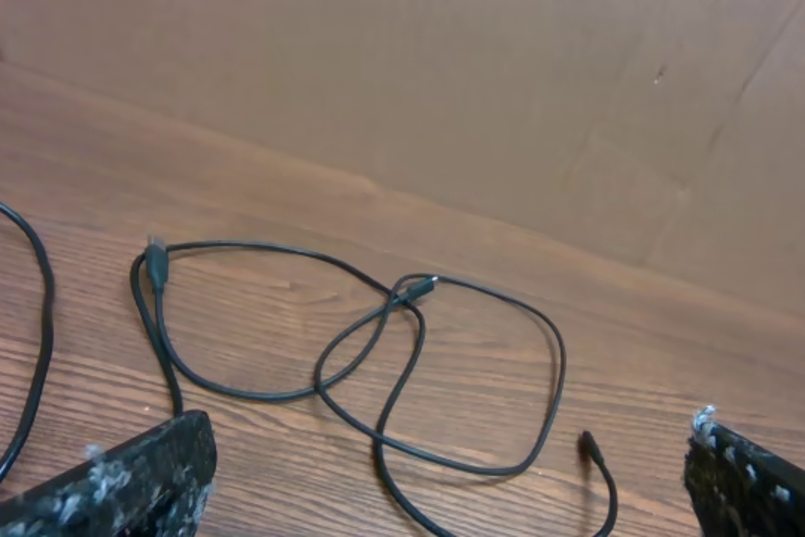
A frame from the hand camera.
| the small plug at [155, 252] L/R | left |
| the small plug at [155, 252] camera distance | 32.8 cm |
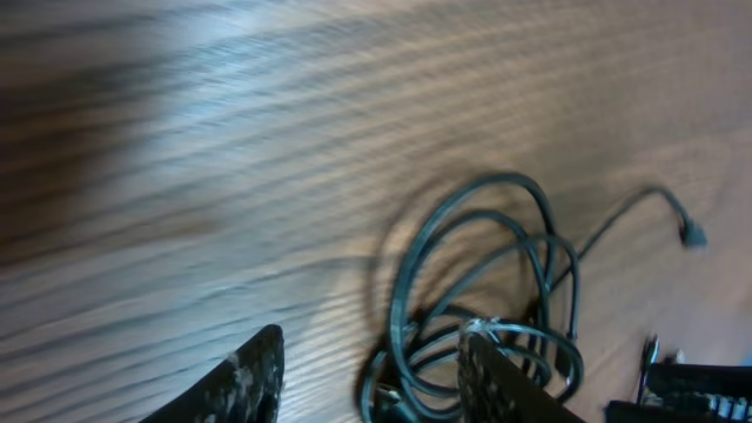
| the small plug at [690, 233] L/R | right |
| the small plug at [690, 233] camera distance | 32.8 cm |
